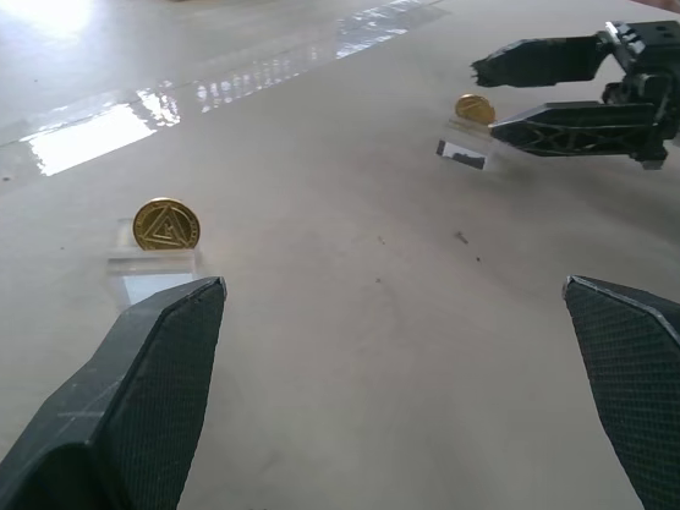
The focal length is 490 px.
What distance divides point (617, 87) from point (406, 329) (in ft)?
0.630

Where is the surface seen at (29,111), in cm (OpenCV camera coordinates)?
(-18.0, -8.3, 28.4)

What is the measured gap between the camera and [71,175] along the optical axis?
23.9 cm

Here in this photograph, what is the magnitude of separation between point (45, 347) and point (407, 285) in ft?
0.444

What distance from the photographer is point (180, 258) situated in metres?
0.185

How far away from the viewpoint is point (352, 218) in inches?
9.23

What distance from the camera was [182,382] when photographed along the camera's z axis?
0.077 meters

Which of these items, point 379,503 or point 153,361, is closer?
point 153,361

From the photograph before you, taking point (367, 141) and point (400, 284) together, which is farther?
point (367, 141)

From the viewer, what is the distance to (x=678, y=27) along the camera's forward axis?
0.250 metres

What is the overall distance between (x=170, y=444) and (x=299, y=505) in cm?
7.7

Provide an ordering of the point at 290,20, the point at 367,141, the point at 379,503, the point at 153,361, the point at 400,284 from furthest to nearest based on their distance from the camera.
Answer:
the point at 290,20
the point at 367,141
the point at 400,284
the point at 379,503
the point at 153,361

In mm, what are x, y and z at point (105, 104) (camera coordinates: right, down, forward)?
(-142, -92, 298)

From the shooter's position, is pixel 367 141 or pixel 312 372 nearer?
pixel 312 372

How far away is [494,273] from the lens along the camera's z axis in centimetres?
21.6

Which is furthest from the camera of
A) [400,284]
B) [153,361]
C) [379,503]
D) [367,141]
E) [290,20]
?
[290,20]

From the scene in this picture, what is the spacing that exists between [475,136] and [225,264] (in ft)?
0.544

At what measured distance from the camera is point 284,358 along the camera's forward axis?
0.560 ft

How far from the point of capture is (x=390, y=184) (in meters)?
0.258

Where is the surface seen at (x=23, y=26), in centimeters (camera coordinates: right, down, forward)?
(-24.9, -18.1, 38.7)

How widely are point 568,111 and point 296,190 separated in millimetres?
143

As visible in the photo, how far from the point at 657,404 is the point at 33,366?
169 mm

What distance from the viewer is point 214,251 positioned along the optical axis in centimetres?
20.7
